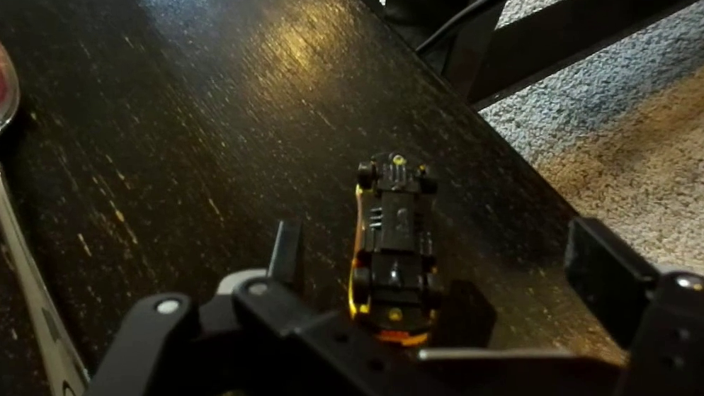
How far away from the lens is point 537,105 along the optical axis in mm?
761

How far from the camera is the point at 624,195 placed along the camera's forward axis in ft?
2.302

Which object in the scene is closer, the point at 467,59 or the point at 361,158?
the point at 361,158

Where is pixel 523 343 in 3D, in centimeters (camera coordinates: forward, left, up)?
(19.1, -6.2, -5.2)

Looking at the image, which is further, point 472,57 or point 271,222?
point 472,57

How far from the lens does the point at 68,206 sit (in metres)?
0.200

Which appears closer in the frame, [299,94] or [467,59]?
[299,94]

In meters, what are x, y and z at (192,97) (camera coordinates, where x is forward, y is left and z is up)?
(0.227, 0.071, 0.045)

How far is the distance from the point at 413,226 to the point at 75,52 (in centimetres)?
17.4

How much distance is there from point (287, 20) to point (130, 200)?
115 mm

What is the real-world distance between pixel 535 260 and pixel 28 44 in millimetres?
242

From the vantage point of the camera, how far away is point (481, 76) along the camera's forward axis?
0.629 meters

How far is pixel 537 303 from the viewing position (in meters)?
0.198

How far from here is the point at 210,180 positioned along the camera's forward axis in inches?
8.25

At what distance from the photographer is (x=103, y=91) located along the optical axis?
225 mm

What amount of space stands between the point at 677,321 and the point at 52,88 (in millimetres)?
240

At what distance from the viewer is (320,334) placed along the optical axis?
0.314 ft
